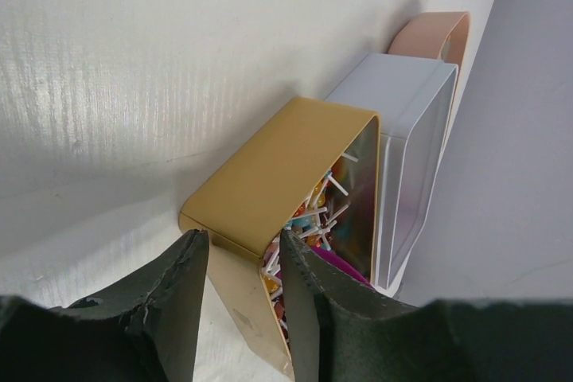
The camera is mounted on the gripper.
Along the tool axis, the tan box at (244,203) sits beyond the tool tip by 16 mm.
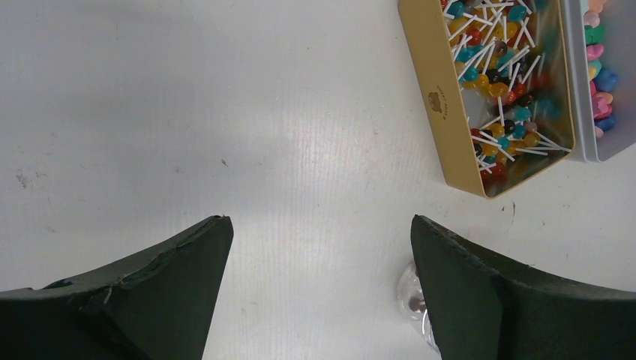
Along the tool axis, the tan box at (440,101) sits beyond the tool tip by 152 mm.
